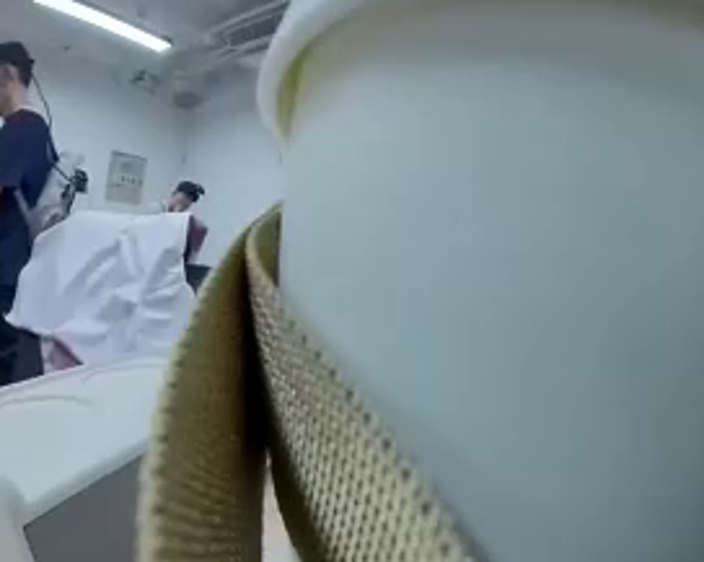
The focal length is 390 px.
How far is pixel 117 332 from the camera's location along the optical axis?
0.926 metres

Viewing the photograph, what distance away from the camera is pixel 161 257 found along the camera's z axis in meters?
0.994

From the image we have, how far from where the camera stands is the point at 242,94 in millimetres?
4933

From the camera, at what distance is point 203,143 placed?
523.7 centimetres

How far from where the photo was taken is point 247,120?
4.814 m

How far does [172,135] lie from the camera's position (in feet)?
17.651

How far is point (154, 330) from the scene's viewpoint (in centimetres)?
92.2

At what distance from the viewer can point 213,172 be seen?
504.6 cm

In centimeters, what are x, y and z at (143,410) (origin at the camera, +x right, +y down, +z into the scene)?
(-12.4, 6.7, 22.0)

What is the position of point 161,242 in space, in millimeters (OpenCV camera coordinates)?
(-470, -110, 1020)

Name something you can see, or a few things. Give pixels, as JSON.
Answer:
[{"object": "travel cup", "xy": [609, 345]}]
